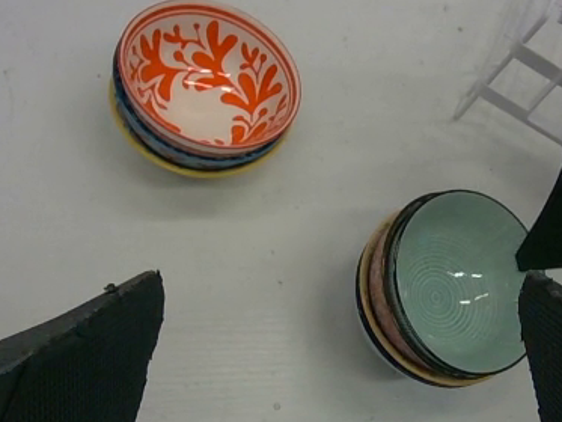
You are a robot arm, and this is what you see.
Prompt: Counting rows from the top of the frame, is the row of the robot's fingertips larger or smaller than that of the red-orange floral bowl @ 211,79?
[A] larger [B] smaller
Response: A

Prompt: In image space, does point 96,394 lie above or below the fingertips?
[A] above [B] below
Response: B

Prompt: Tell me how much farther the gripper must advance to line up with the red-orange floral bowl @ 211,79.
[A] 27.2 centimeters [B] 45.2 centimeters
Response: A

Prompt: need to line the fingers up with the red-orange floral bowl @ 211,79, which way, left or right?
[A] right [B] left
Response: B

